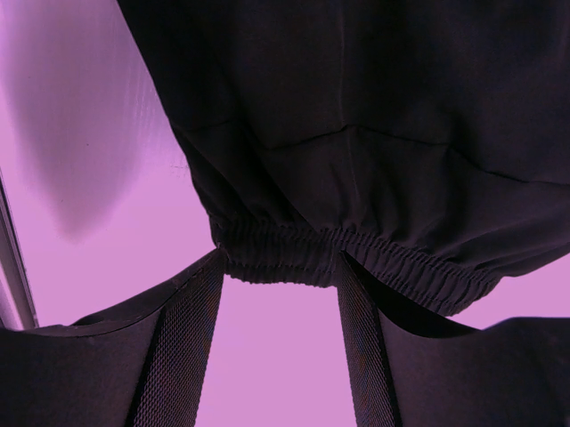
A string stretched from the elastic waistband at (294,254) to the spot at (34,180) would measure 0.119 meters.
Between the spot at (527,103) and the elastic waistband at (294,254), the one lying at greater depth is the elastic waistband at (294,254).
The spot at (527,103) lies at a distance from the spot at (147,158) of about 0.151 meters.
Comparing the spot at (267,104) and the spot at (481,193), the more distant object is the spot at (481,193).
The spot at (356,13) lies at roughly 0.107 meters from the camera.
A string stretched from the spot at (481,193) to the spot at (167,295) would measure 0.131 meters.
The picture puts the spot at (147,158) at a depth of 0.153 meters.
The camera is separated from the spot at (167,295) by 0.094 meters.
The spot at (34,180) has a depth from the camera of 0.151 meters.
